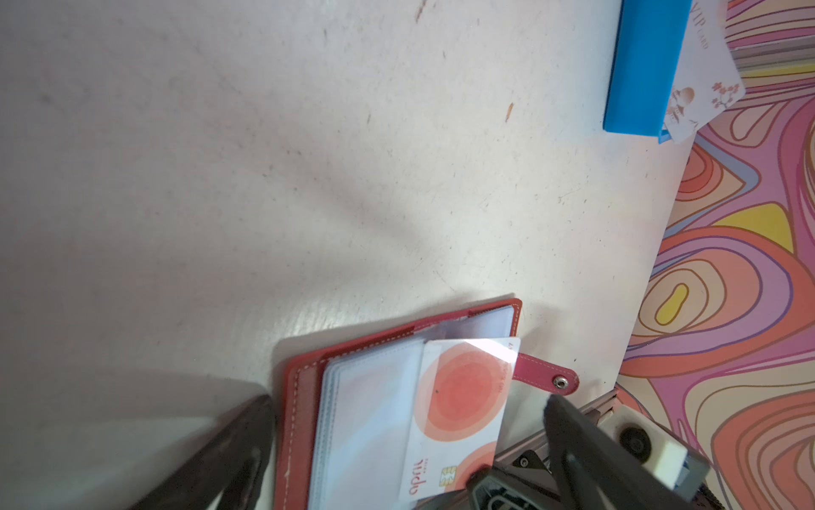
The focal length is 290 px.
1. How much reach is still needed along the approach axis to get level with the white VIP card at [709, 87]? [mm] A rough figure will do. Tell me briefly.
It's 184 millimetres.
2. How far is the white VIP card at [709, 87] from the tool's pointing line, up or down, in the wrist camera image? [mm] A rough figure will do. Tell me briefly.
Estimate: 94 millimetres up.
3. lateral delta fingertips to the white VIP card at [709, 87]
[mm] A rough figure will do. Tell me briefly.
234 millimetres to the right to line up with the white VIP card at [709, 87].
